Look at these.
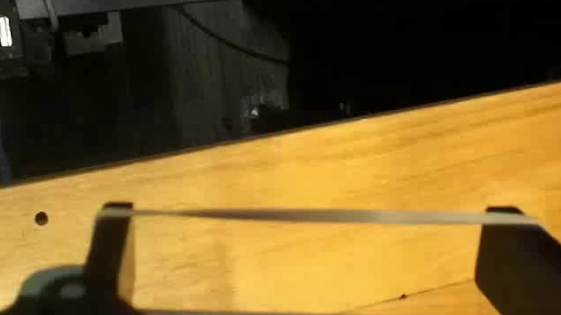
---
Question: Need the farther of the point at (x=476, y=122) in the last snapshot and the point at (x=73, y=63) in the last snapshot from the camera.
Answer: The point at (x=73, y=63) in the last snapshot

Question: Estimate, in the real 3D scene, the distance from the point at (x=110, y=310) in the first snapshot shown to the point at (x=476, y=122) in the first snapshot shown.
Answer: 471 mm

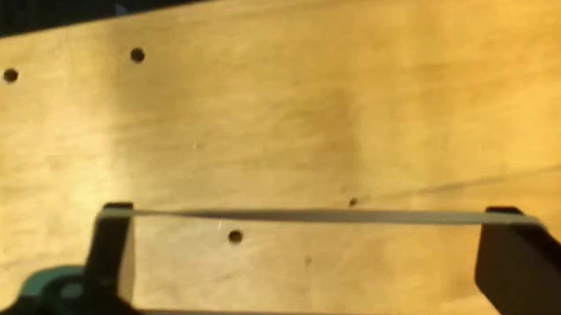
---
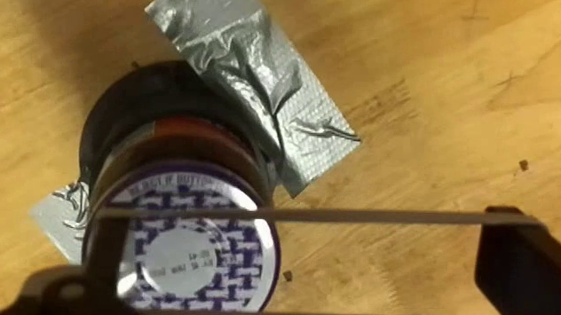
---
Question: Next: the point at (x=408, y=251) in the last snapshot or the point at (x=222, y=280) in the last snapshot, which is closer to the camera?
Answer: The point at (x=222, y=280) in the last snapshot

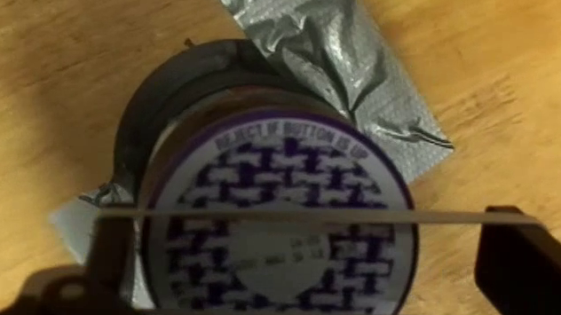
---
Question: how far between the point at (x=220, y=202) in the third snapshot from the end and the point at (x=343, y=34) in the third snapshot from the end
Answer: 130 mm

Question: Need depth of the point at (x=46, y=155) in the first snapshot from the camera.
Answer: 1273 mm

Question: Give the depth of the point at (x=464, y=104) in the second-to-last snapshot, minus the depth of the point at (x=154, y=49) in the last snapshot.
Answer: 86 mm

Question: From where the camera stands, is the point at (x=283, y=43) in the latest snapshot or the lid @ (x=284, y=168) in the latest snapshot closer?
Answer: The lid @ (x=284, y=168) in the latest snapshot

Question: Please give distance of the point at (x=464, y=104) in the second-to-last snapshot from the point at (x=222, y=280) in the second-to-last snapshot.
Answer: 196 mm

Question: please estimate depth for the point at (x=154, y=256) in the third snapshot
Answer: 212 mm

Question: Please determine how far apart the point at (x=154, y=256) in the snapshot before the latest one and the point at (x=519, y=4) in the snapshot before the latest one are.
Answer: 242 mm

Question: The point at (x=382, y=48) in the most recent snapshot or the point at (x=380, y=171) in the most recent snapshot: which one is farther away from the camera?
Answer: The point at (x=382, y=48) in the most recent snapshot

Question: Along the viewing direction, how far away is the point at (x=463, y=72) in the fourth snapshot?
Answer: 298 mm

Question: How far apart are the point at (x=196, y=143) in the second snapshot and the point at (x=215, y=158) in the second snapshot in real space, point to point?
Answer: 15 mm

